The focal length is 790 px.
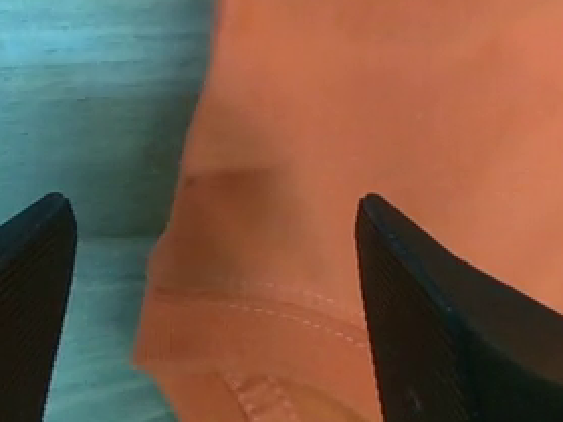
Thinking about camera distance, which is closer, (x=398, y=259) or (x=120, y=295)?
(x=398, y=259)

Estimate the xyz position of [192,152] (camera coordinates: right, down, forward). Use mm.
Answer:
(-20, -13, 178)

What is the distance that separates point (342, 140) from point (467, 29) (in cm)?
4.0

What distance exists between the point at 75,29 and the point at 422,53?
8.0cm

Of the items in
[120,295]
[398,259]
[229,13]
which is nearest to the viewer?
[398,259]

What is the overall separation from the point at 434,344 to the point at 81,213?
0.11 meters

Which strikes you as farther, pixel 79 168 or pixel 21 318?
pixel 79 168

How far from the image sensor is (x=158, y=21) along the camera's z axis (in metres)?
0.17

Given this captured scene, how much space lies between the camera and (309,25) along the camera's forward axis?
6.96 inches

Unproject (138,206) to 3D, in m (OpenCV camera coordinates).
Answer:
(-0.034, -0.001, 0.186)

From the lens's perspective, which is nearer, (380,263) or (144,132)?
(380,263)

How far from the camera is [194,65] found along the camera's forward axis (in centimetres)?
17.9

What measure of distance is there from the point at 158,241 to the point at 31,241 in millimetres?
71

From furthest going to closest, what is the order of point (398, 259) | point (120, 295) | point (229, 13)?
point (120, 295), point (229, 13), point (398, 259)

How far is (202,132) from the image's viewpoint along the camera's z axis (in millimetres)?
177

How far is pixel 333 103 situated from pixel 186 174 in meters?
0.04

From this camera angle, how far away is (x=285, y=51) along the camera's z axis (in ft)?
0.58

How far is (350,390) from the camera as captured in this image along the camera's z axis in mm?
192

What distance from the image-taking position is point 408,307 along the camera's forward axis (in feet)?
0.34

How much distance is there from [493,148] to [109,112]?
0.09 meters

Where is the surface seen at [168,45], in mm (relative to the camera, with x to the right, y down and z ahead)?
(-26, -38, 177)

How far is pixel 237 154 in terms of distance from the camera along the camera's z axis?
0.18 meters

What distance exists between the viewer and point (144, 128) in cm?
18.1
